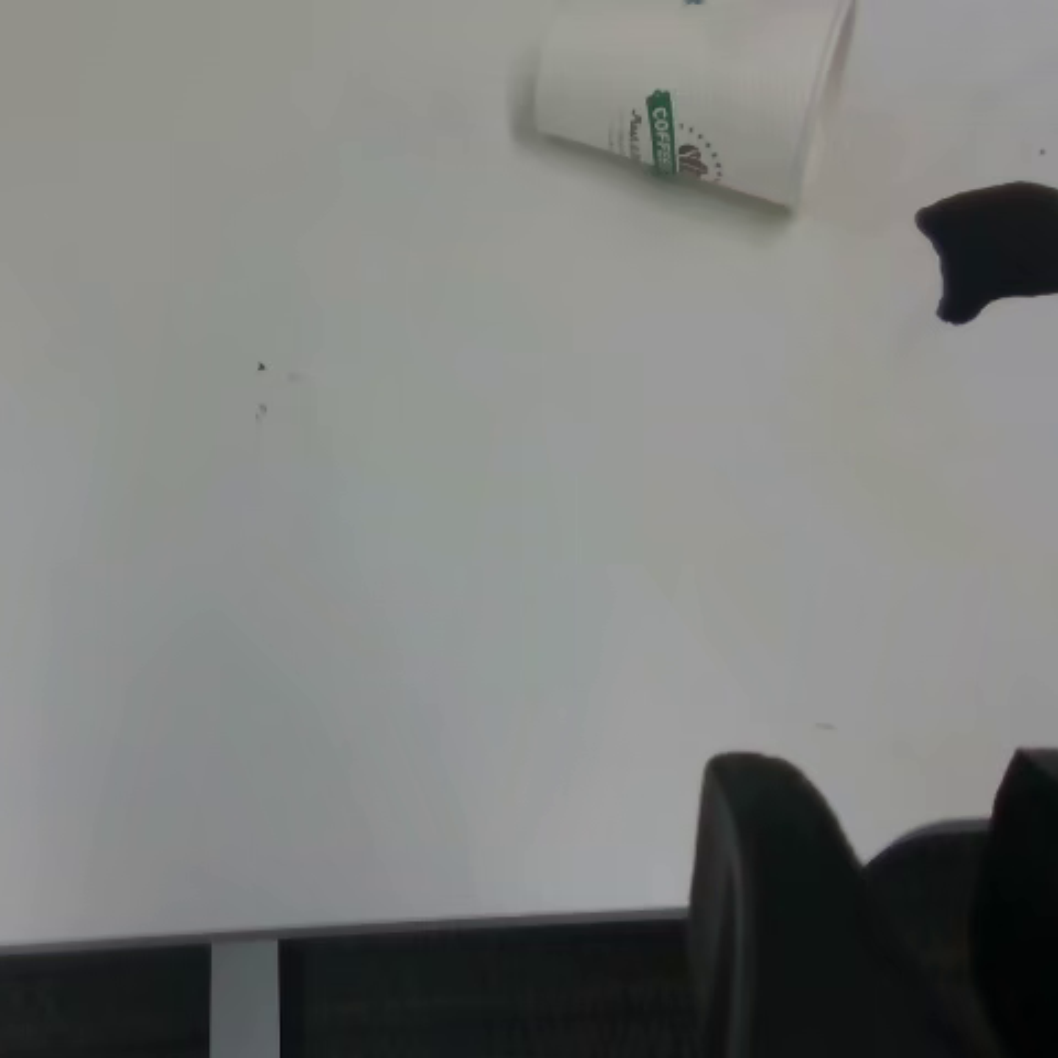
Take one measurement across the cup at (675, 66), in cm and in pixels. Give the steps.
Physical span ≈ 12.3 cm
Edges: (547, 34), (827, 105)
Apparent span = √((827 - 547)² + (105 - 34)²) = 289 px
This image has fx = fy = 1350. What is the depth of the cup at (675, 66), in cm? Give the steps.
Distance from the camera = focal length × physical span / apparent span = 1350 × 12.3 / 289 = 57.5 cm
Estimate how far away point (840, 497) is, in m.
0.536
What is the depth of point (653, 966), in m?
1.235
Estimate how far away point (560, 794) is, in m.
0.485
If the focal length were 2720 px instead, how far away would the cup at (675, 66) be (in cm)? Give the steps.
Distance from the camera = focal length × physical span / apparent span = 2720 × 12.3 / 289 = 115.8 cm
